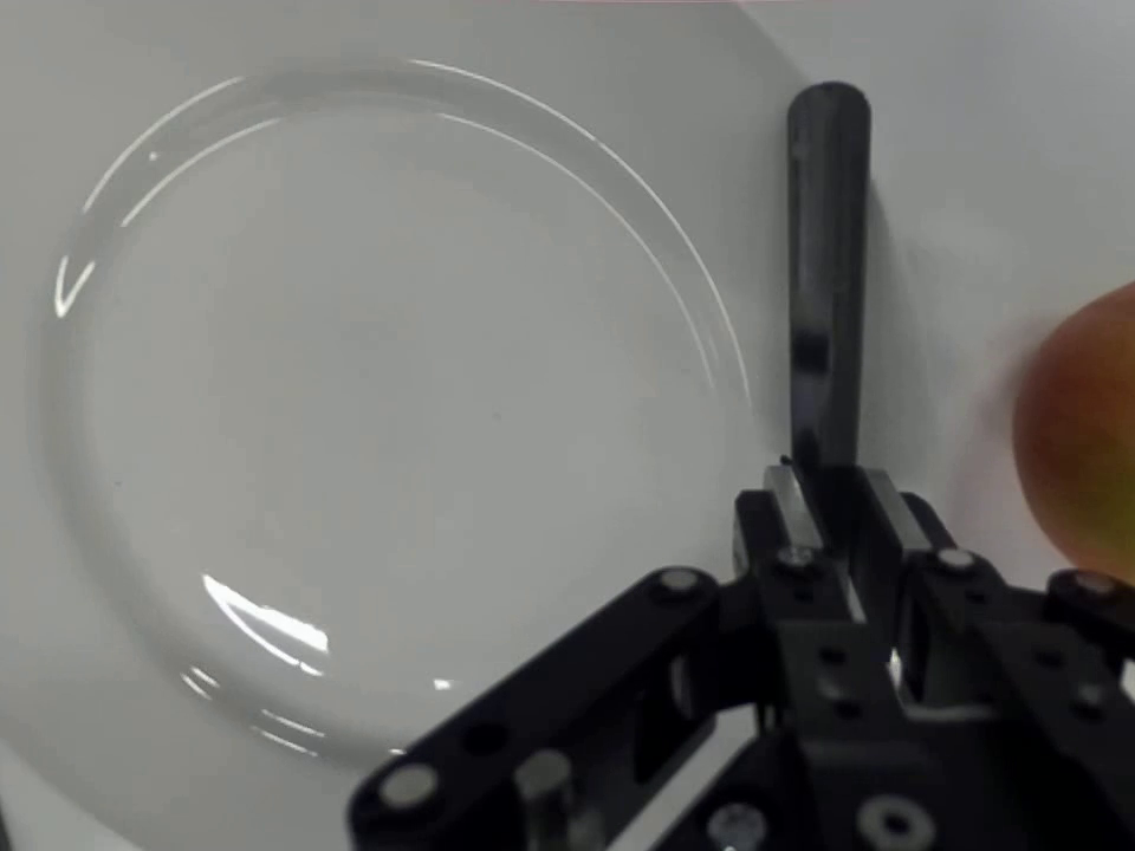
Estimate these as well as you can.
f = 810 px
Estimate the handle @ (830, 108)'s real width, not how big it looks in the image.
1.5 cm
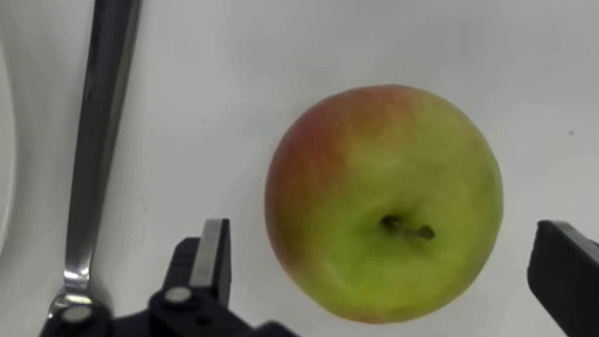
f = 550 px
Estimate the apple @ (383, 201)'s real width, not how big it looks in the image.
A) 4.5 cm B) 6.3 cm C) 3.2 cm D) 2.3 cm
B) 6.3 cm
